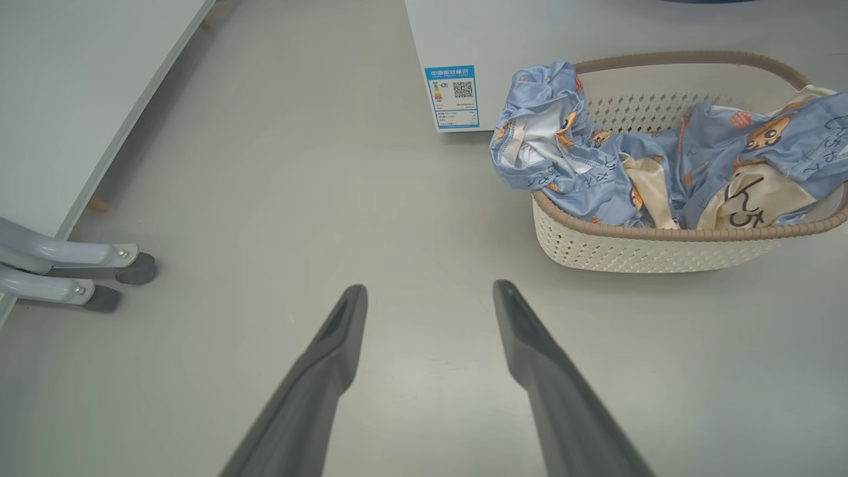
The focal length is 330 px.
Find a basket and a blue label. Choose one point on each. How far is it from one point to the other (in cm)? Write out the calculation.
Basket: pixel (663, 233), depth: about 27.4 cm
Blue label: pixel (452, 95), depth: about 46.4 cm
Offset in the image plane: about 26.6 cm
Depth offset = 46.4 - 27.4 = 19.0 cm
Total distance = sqrt(offset in the image plane^2 + depth offset^2) = sqrt(26.6^2 + 19.0^2) = 32.7 cm
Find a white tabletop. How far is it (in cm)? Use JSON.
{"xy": [79, 85], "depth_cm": 57.6}
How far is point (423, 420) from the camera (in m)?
0.39
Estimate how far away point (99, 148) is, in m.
0.62
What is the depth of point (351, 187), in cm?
56.4
